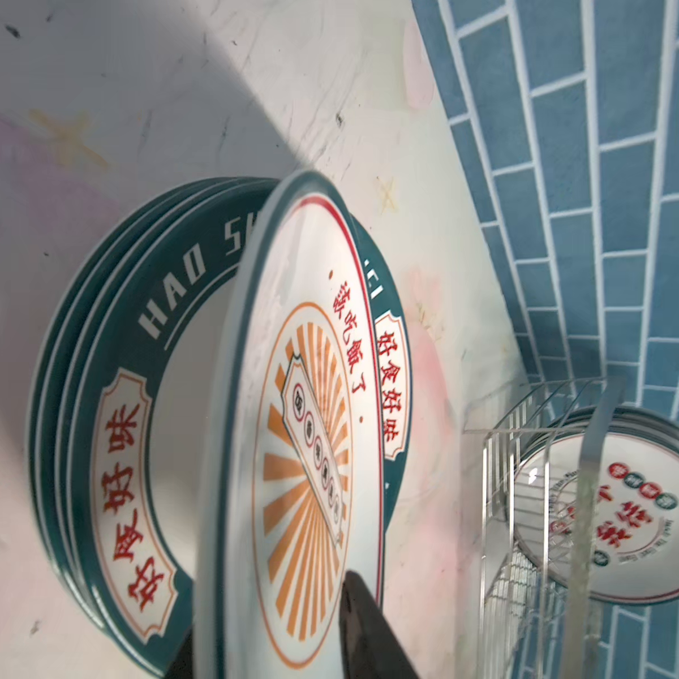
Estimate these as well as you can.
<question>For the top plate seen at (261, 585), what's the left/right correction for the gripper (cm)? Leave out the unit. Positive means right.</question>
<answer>-0.5</answer>
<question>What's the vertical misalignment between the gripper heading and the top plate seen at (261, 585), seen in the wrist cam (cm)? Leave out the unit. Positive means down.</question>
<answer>-0.5</answer>
